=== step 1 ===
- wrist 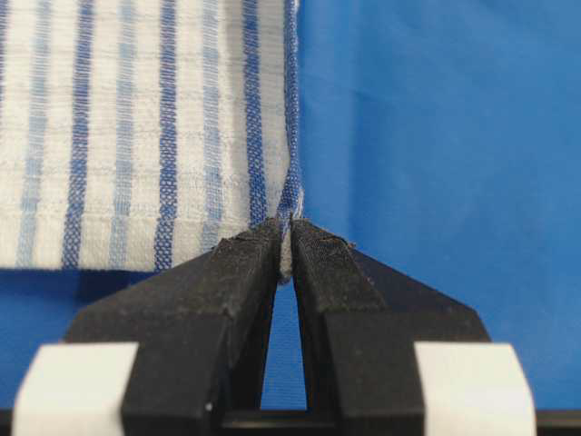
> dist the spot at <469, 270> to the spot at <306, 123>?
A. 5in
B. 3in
B
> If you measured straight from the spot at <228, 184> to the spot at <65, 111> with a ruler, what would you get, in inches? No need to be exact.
2in.
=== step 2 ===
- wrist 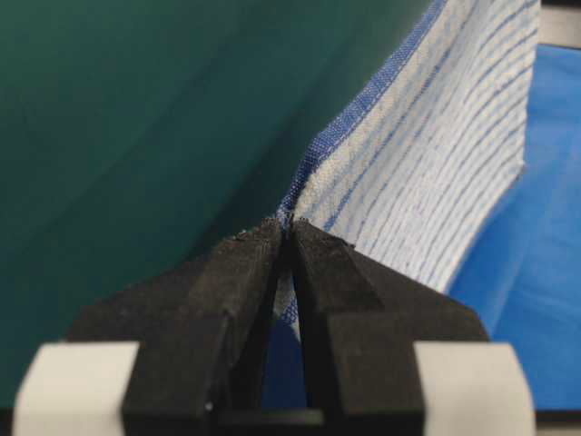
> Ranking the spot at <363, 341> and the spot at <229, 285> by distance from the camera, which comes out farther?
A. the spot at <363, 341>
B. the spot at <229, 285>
B
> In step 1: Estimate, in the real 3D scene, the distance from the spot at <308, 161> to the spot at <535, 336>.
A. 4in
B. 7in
A
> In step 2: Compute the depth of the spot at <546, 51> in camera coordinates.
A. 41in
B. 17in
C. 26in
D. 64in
C
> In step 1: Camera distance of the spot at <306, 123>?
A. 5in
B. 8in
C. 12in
B
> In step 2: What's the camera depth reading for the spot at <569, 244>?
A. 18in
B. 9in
A
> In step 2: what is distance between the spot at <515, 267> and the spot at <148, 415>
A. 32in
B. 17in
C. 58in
B
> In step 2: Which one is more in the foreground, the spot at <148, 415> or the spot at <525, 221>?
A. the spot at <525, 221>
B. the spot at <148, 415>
B
